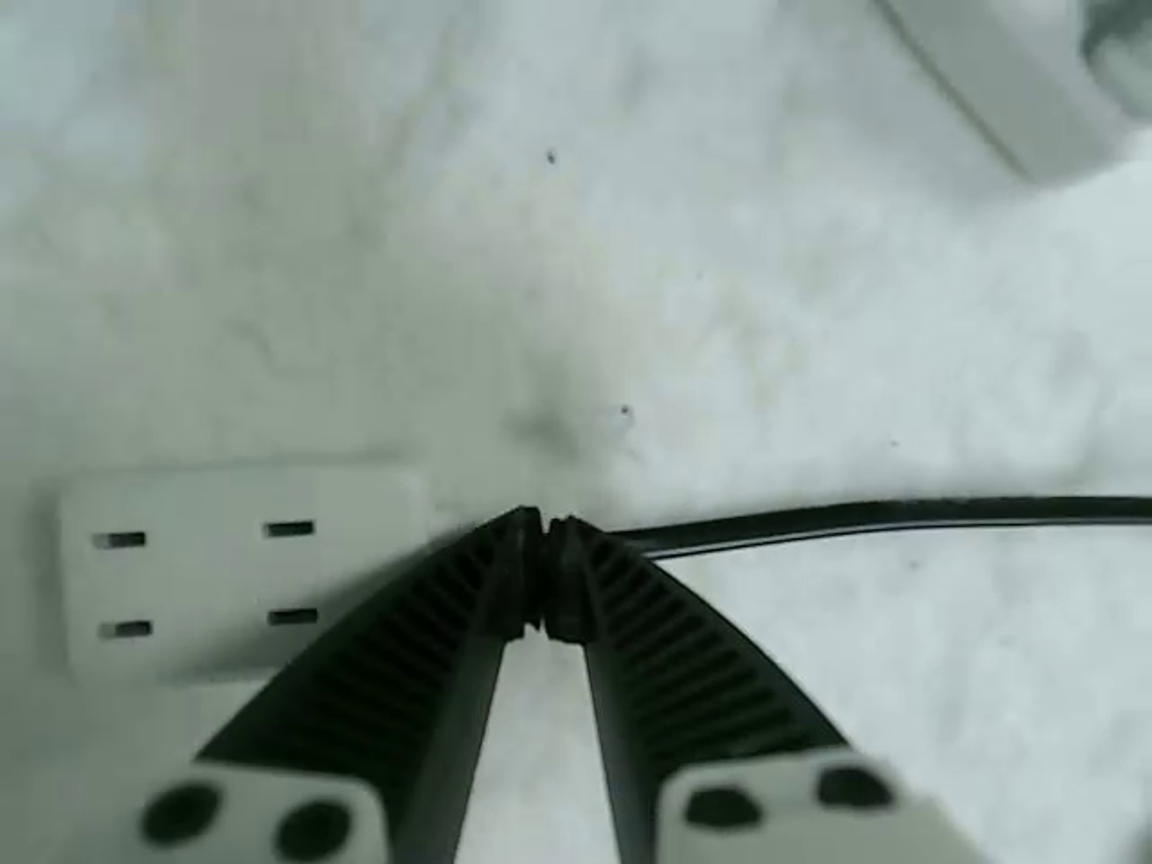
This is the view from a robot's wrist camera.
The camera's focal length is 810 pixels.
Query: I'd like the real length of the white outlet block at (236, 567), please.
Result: 5.3 cm, roughly.
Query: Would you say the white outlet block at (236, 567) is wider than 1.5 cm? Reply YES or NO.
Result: YES
